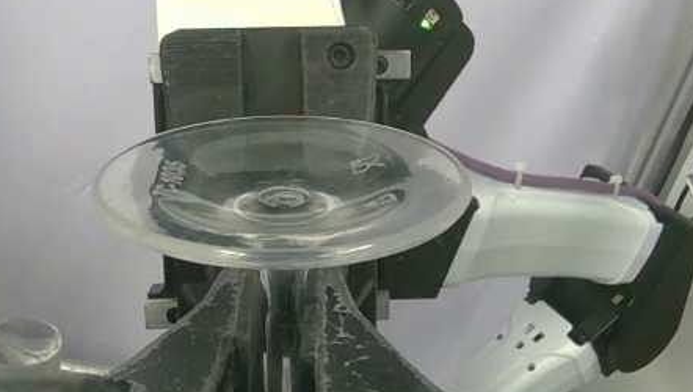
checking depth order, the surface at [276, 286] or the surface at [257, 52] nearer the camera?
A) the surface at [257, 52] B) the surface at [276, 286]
B
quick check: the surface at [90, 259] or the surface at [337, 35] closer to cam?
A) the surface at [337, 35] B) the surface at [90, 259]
A
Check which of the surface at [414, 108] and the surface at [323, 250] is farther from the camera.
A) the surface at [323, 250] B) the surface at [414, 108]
B
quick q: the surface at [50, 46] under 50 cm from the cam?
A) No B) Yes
A
